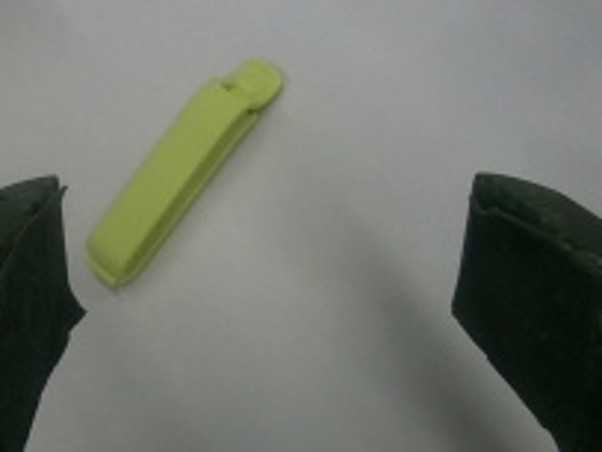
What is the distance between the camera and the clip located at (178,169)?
151 mm
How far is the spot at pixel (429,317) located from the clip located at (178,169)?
66 mm
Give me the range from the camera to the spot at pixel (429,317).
144 mm
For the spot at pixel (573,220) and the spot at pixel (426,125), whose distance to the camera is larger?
the spot at pixel (426,125)
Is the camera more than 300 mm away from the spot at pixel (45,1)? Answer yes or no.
no
